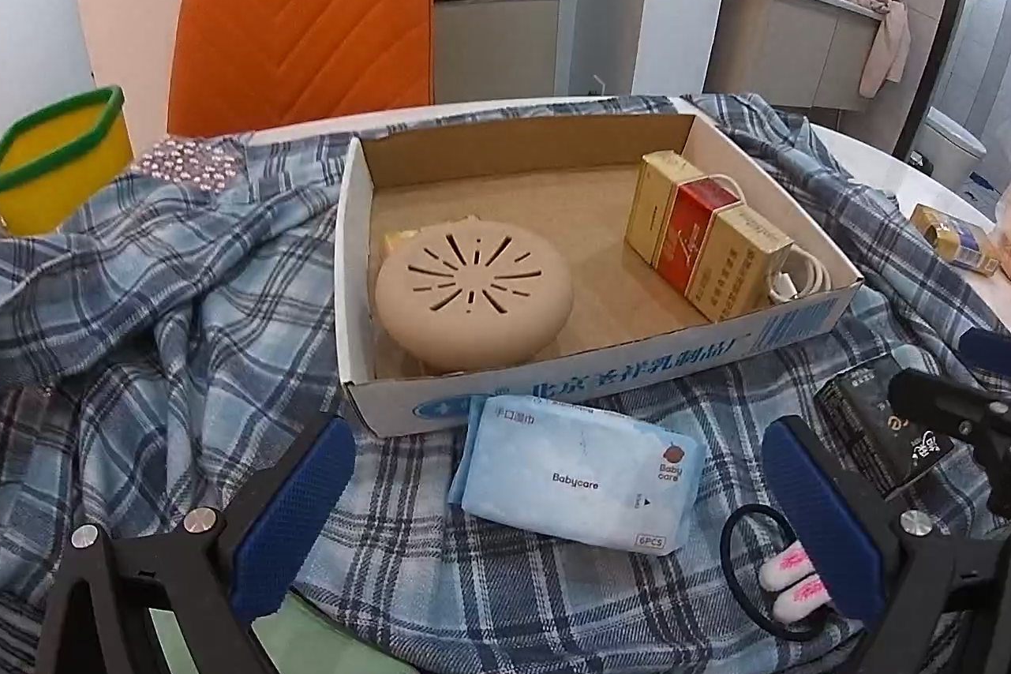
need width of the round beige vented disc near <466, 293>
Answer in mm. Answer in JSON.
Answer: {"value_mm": 79}
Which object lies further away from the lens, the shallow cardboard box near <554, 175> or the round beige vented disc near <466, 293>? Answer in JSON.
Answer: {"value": "shallow cardboard box"}
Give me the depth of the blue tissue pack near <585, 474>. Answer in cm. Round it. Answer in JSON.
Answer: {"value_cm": 15}
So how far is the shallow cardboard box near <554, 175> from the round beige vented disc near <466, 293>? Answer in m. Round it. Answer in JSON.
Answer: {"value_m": 0.16}
